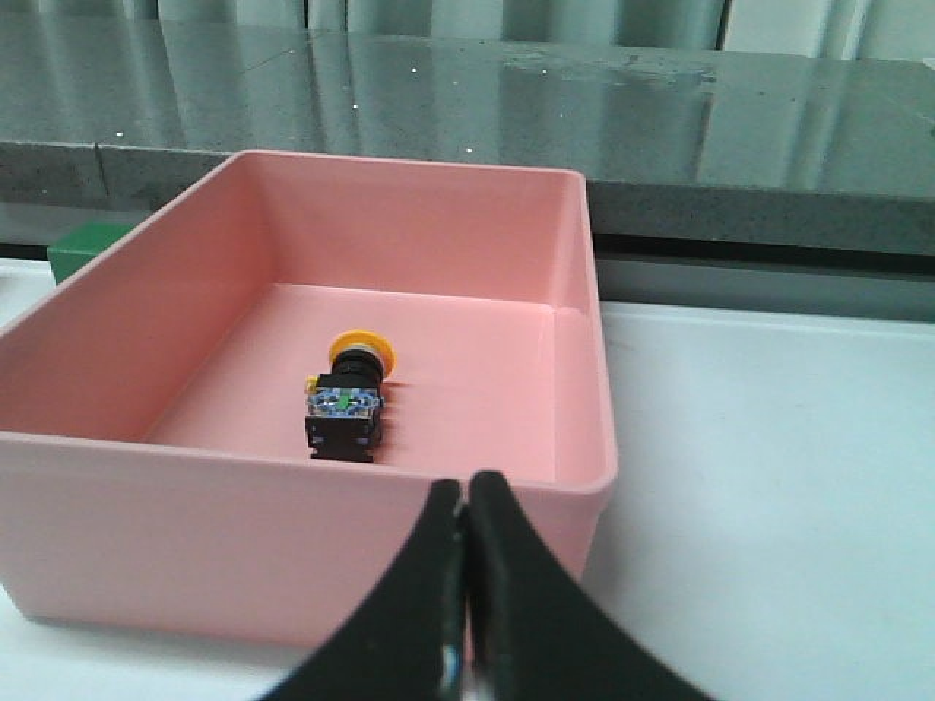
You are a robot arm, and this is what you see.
To be level with the pink bin at [167, 504], the gripper must still advance 11 centimetres.
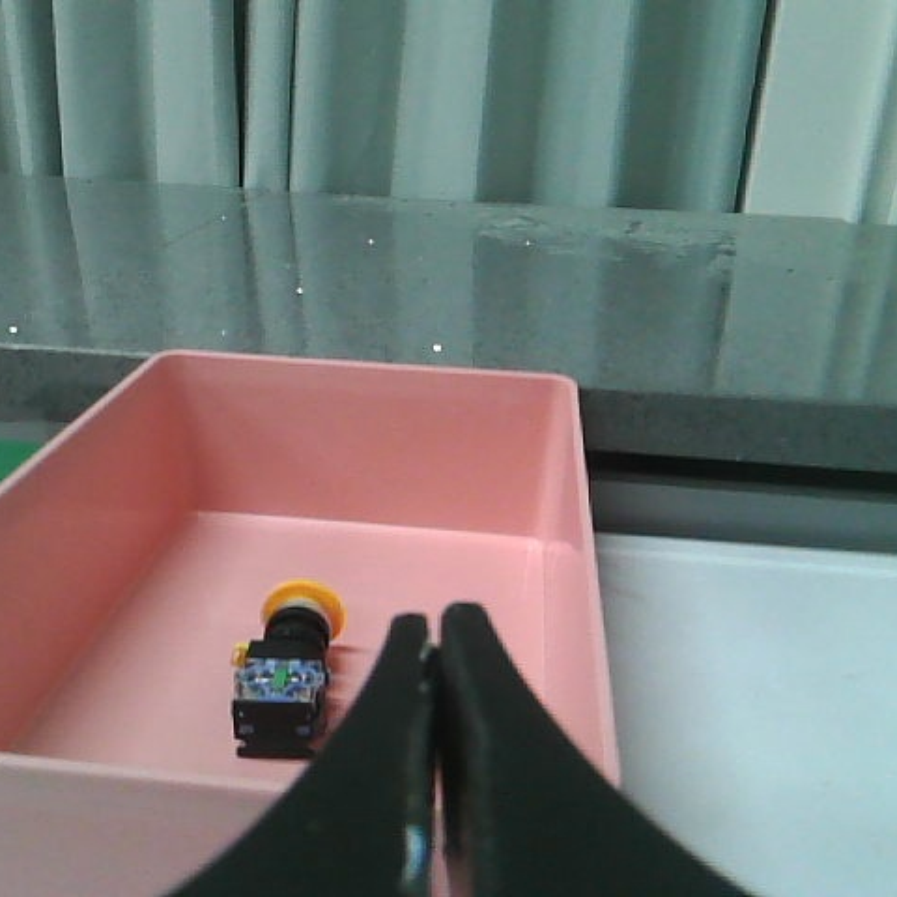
To be level with the pink bin at [98, 565], the gripper must still advance 30 centimetres.
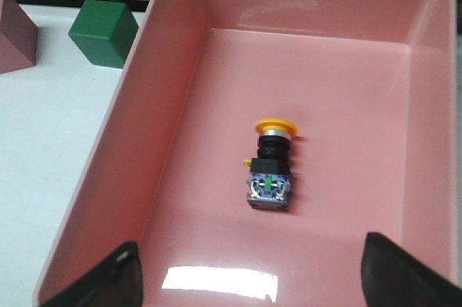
To be level with the pink cube at [18, 29], the gripper must still advance 35 centimetres.
